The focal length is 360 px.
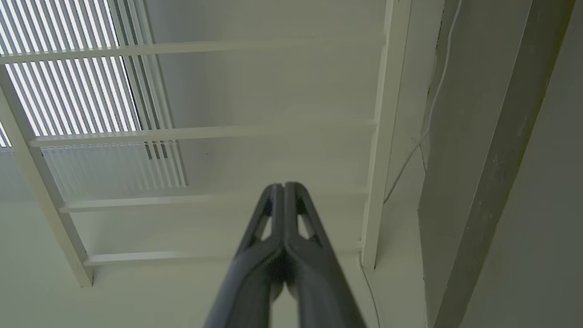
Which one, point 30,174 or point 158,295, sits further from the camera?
point 158,295

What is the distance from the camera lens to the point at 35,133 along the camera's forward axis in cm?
80.5

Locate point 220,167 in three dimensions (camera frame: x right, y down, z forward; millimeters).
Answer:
(-225, 14, 1116)

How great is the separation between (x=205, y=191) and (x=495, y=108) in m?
0.835

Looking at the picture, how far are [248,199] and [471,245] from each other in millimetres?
535

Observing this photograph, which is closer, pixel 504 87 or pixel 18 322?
pixel 504 87

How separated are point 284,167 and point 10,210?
34.76 inches

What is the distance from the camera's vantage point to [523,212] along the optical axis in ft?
2.336

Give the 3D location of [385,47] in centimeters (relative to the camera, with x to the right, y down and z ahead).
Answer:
(18.8, -23.3, 71.7)

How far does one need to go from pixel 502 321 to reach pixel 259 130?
685 mm

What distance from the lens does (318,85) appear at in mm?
991

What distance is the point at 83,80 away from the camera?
759mm

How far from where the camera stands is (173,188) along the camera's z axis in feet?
3.479

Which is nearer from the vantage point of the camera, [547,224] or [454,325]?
[547,224]

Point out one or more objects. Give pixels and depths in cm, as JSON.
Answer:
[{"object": "railing", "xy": [215, 196], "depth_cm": 89.8}]

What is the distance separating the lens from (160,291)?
1.000 meters

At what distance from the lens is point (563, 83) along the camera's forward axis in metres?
0.593

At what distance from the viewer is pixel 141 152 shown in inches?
38.39
